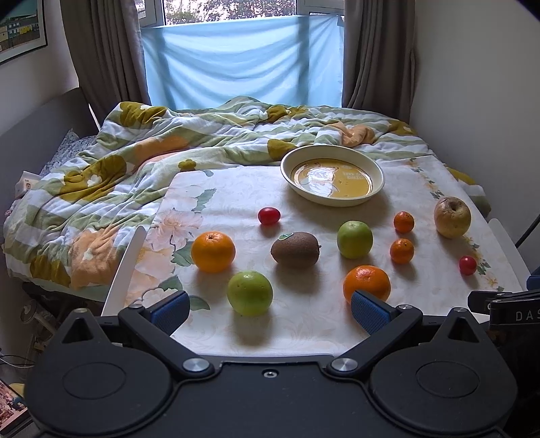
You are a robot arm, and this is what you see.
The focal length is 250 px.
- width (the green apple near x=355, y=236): 5.0 cm
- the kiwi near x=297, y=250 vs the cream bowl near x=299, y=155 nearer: The kiwi
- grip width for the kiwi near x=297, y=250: 6.1 cm
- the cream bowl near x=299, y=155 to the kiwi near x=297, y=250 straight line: 26.2 cm
